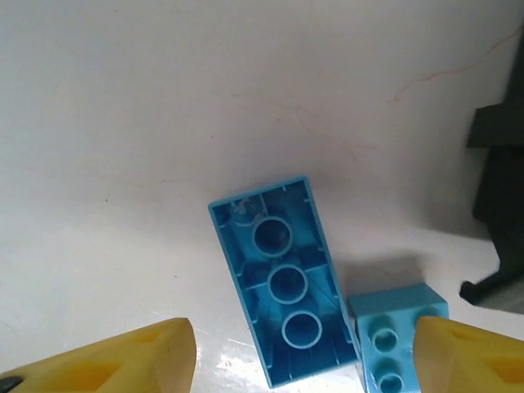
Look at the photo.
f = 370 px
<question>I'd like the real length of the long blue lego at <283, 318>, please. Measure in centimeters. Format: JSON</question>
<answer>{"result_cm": 6.4}</answer>
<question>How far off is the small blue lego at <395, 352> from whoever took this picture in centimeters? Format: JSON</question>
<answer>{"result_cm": 12.2}</answer>
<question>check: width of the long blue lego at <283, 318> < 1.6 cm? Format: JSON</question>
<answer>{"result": false}</answer>
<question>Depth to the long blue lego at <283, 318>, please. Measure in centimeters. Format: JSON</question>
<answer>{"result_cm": 11.7}</answer>
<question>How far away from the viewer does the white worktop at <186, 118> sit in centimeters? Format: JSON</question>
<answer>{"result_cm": 13.0}</answer>
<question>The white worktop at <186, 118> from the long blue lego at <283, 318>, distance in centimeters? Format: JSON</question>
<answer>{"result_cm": 7.7}</answer>
